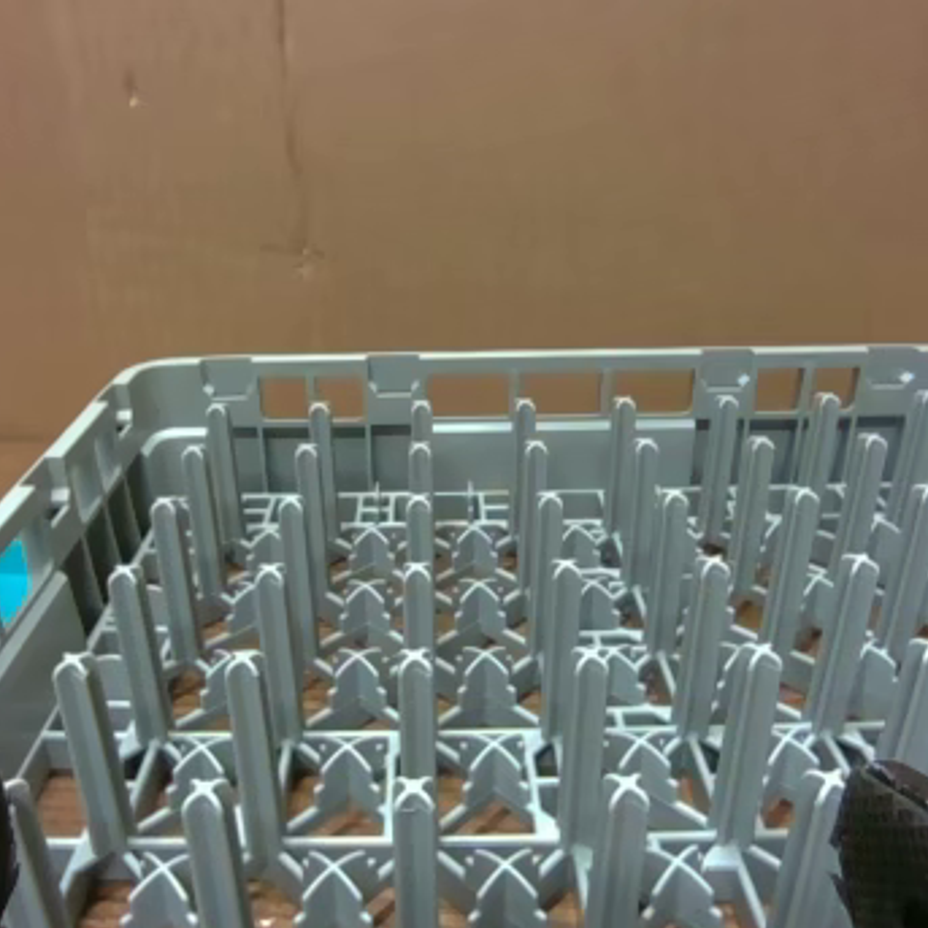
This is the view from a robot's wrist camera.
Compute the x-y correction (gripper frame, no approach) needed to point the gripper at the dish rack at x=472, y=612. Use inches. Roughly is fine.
1 in right, 6 in down.
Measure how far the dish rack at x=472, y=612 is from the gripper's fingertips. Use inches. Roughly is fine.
~12 in.
